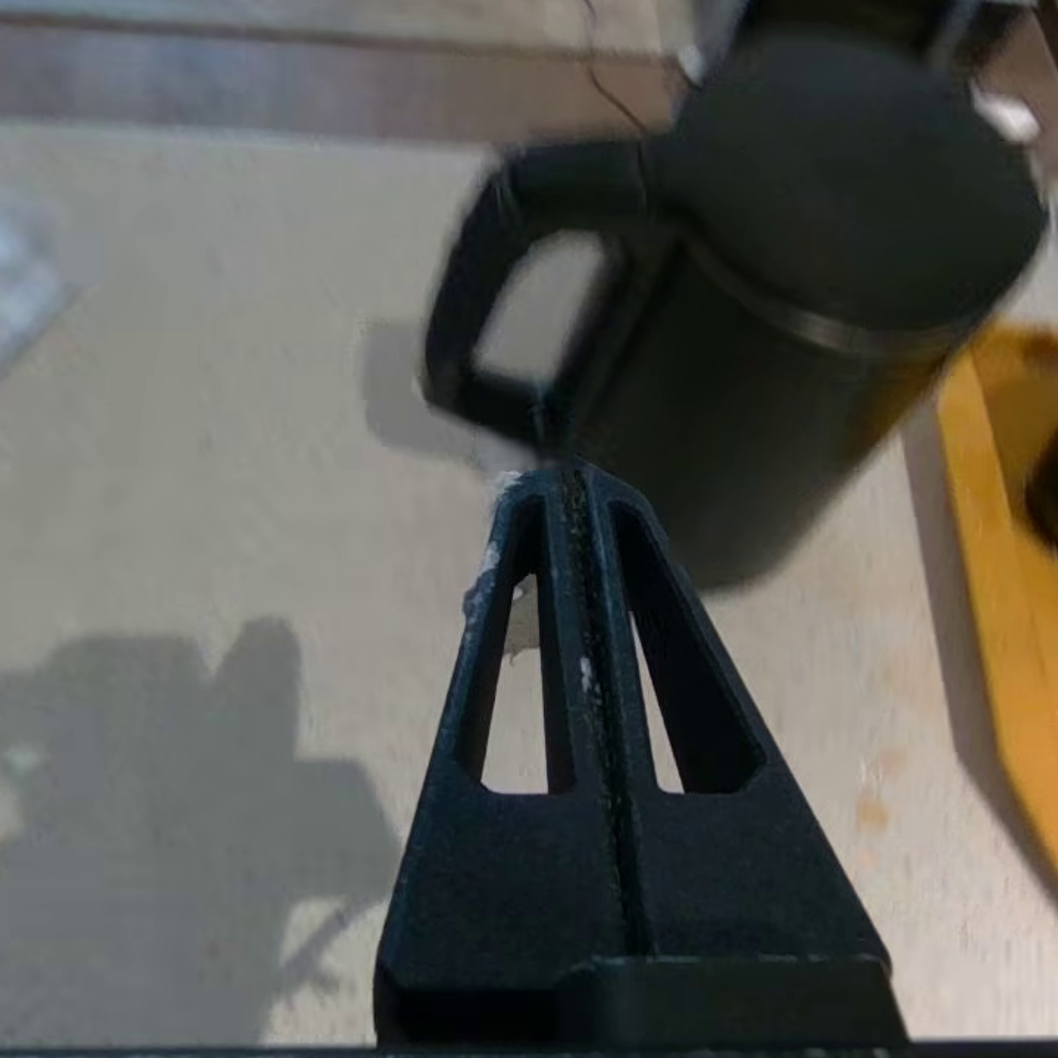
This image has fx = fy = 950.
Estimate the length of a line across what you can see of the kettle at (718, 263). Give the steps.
Actual size ≈ 13.8 cm
Edge pixels: (569, 143), (904, 413)
Size in the image = √((904 − 569)² + (413 − 143)²) = 430 px
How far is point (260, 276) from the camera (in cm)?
46.8
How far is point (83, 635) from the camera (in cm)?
38.4
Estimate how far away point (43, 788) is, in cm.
35.8
